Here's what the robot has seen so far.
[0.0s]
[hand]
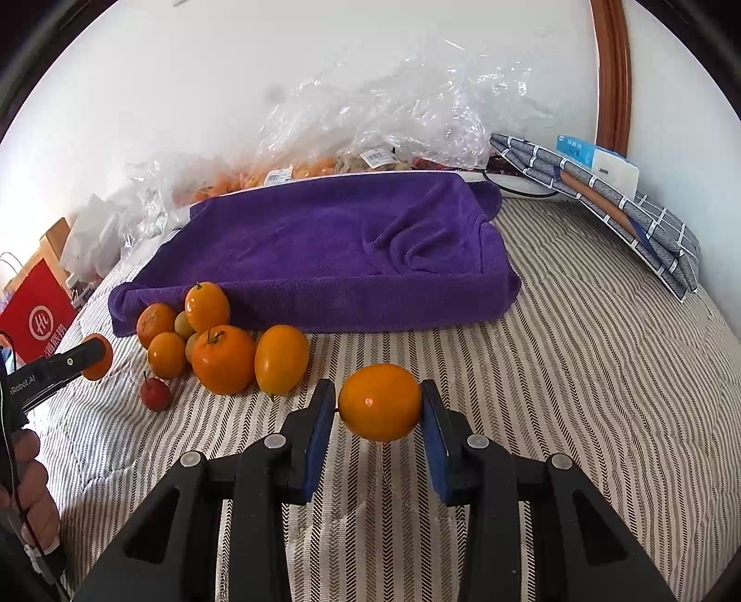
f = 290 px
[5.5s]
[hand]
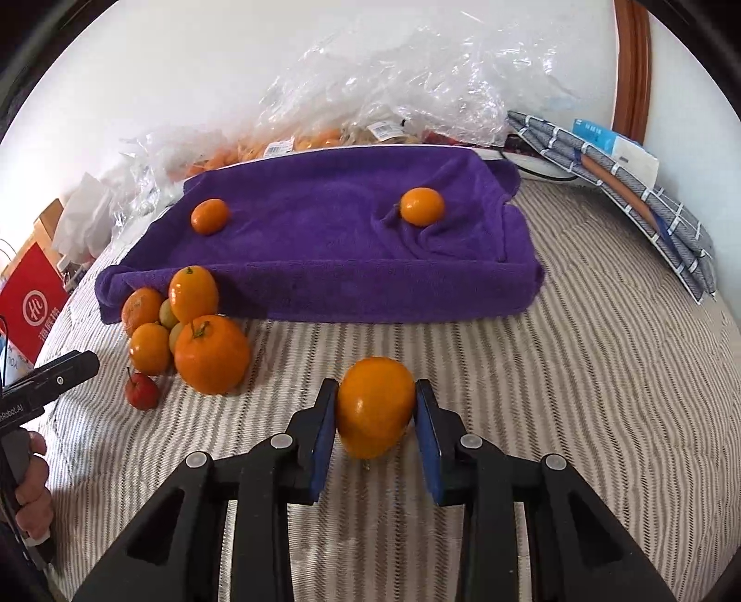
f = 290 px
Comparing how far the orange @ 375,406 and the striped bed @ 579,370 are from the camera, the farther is the striped bed.
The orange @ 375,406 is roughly 1 inch across.
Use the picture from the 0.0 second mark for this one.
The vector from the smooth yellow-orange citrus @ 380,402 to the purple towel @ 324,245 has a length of 7 inches.
